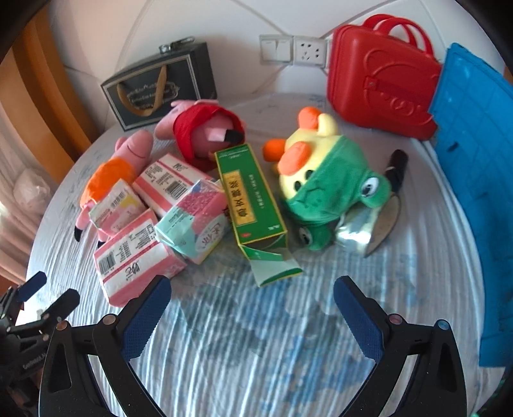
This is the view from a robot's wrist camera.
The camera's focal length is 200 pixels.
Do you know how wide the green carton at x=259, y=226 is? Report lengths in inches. Around 2.0 inches across.
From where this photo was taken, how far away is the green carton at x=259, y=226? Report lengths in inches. Somewhere near 8.0 inches.
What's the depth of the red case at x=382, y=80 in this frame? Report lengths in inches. It's about 9.2 inches away.
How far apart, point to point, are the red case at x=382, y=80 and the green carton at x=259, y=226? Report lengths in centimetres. 34.8 centimetres
